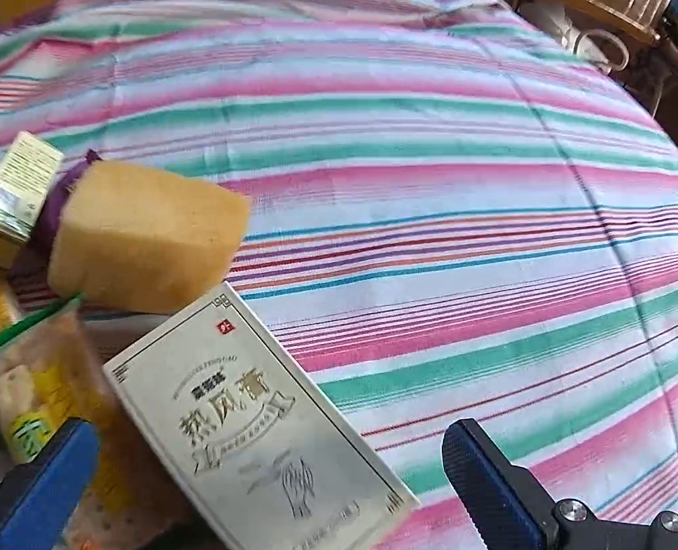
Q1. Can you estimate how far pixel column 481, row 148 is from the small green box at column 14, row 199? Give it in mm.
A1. Straight line: 294 millimetres.

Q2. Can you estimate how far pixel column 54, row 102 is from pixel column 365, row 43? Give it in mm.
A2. Straight line: 259 millimetres.

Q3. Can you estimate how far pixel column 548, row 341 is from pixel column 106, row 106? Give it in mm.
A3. Straight line: 322 millimetres.

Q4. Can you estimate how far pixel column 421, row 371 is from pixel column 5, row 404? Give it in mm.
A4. Straight line: 183 millimetres.

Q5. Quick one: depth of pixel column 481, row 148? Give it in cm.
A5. The depth is 28.0 centimetres.

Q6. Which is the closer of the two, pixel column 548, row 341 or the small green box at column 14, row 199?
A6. The small green box at column 14, row 199 is closer.

